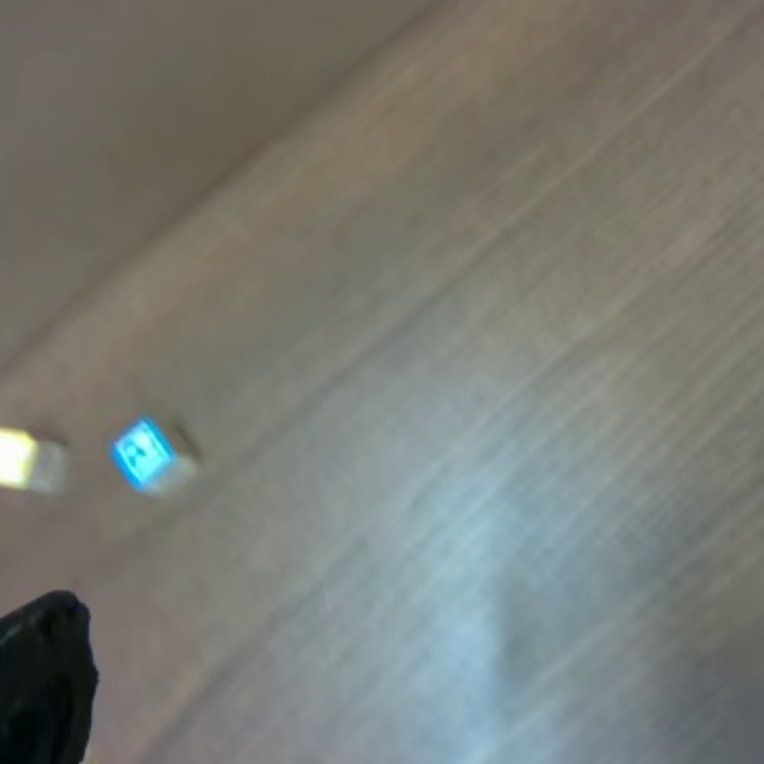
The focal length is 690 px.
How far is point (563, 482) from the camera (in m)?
0.380
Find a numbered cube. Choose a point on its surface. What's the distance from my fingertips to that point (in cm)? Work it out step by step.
Where the fingertips would meet: pixel (450, 631), depth: about 9.5 cm
Numbered cube: pixel (153, 457), depth: about 39.5 cm
Forward = object depth - fingertip depth = 39.5 - 9.5 = 30.0 cm
Right of the fingertips: about -17.1 cm
Down from the fingertips: about 1.0 cm
Total distance = sqrt(forward^2 + right^2 + down^2) = sqrt(30.0^2 + (-17.1)^2 + 1.0^2) = 34.5 cm
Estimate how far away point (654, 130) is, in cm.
43.1
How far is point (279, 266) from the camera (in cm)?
45.0
